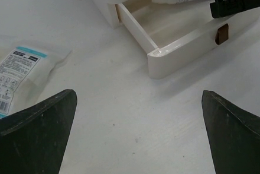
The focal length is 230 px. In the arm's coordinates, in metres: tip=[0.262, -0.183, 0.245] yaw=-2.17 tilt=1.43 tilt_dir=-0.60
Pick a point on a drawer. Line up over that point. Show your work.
Drawer: at (181, 45)
Spot straight below the gripper: (147, 159)
Gap right in the picture ≈ 0.054 m
Gap up in the picture ≈ 0.148 m
Picture right, in the arm's axes = (cos(yaw), sin(yaw)) = (cos(-2.17), sin(-2.17)) = (-0.564, -0.826)
Picture up, in the arm's axes = (-sin(yaw), cos(yaw)) = (0.826, -0.564)
Move = gap right * picture right + gap up * picture up = 0.054 * (-0.564, -0.826) + 0.148 * (0.826, -0.564) = (0.092, -0.128) m
Goal = tip + move = (0.262, -0.183) + (0.092, -0.128) = (0.354, -0.311) m
Distance to move = sqrt(0.092^2 + (-0.128)^2) = 0.158 m
Lined up before the move (within 0.02 m)? 0.158 >= 0.02, so no
